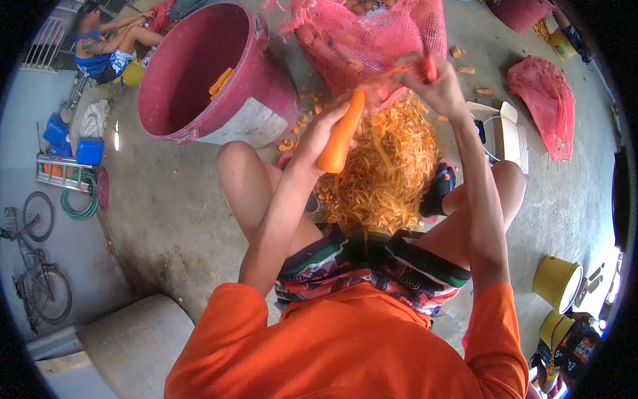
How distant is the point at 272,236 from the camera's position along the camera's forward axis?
34.0cm

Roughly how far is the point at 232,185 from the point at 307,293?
0.270 meters

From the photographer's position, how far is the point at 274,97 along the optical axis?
1.900 feet

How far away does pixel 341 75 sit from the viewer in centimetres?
42.5

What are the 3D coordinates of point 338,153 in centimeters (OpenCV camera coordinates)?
(3.0, -7.1, 31.5)

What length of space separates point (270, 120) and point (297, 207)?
1.335 feet

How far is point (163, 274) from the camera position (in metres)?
1.087

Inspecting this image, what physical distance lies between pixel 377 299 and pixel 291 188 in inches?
10.43

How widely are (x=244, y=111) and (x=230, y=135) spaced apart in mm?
100

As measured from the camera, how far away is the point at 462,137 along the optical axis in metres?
0.270

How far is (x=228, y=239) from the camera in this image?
0.954 metres

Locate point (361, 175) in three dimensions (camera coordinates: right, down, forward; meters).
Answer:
(0.158, -0.090, 0.760)

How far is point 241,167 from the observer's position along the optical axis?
0.378 meters

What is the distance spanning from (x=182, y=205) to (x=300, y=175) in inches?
39.76

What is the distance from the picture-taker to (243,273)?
0.346 m

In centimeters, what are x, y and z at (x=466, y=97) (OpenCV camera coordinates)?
(67.9, -46.5, 68.8)

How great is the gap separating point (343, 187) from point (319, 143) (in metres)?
0.512

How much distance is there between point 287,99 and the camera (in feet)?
2.204
